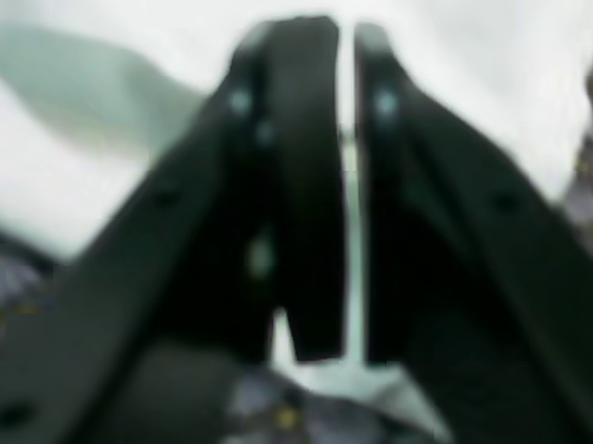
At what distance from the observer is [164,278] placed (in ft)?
0.248

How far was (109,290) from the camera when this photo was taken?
0.245 ft

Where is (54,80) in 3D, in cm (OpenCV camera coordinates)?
(-5.6, -3.4, 19.2)

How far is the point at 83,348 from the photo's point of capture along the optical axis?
68 millimetres

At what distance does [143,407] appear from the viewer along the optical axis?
72 millimetres

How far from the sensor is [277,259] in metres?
0.101

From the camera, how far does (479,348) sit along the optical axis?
8.0cm

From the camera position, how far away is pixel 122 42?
0.184 m

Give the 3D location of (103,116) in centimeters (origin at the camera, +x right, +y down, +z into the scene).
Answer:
(-4.7, -2.6, 20.0)

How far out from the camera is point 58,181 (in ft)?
0.645

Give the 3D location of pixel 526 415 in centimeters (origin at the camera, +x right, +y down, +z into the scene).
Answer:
(2.0, 1.6, 7.0)

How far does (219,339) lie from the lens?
92 millimetres
